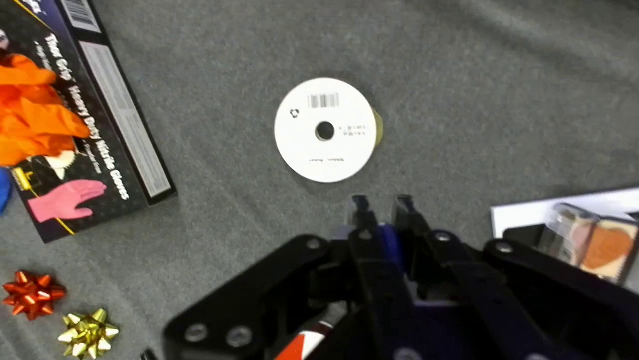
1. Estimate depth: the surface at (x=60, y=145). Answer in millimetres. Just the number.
341
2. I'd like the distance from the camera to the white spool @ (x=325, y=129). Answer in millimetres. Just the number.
360
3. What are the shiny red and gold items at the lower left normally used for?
Decorating gifts
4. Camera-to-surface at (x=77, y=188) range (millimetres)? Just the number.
360
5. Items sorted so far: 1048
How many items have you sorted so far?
1048 items
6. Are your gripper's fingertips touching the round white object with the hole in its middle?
No, they aren't touching it
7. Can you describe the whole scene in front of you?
A grey cloth-like surface has a white spool lying near the middle, with a box of heavy duty nitrile gloves at the upper left. A shiny red bow and a gold bow sit at the lower left, and a package with a clear plastic part is at the right. My black gripper reaches in from the bottom.
